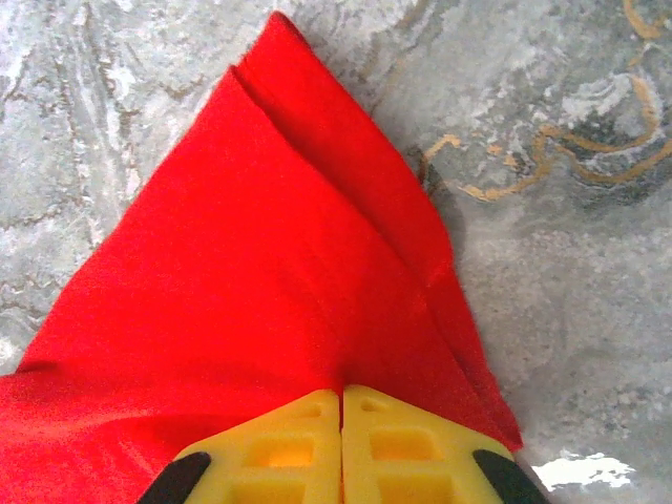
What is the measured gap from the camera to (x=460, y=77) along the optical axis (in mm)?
90

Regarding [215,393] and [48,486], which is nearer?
[215,393]

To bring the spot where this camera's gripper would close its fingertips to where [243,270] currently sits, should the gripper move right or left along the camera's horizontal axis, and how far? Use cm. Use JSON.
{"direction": "left", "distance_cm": 2.9}

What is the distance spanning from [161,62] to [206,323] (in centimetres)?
8.6

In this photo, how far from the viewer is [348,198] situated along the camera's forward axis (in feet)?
0.34

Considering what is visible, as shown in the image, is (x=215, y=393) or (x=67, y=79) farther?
(x=67, y=79)

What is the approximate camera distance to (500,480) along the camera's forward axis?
2.19 inches

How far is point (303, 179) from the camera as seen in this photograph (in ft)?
0.35

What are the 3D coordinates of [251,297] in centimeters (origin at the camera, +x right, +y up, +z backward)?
(-2.6, -1.3, -12.2)

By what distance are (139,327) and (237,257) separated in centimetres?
5.5

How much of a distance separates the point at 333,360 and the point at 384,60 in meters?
0.08

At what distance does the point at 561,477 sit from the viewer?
92 mm

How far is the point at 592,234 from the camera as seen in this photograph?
0.08 metres

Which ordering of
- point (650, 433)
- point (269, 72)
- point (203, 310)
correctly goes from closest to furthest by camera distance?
point (650, 433) → point (269, 72) → point (203, 310)

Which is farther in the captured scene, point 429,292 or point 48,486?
point 48,486

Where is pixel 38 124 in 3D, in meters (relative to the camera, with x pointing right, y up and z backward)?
(-0.127, 0.054, -0.172)

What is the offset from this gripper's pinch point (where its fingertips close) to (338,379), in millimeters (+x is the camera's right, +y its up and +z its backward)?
(-1, 1, -17)

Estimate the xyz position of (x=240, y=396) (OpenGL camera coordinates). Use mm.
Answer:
(-31, -46, -130)

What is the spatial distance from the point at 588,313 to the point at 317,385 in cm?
7.0

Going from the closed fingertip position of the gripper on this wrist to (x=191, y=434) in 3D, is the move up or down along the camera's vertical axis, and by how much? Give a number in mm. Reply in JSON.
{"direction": "down", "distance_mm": 28}

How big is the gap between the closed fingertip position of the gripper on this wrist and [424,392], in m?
0.02

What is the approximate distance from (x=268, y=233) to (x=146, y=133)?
6.4cm

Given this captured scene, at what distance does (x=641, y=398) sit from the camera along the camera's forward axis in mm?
82

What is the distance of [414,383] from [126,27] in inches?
5.75

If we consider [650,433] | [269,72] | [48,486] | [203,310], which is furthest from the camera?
[48,486]

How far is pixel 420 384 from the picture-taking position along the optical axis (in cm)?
10.0

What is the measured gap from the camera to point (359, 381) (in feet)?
0.35
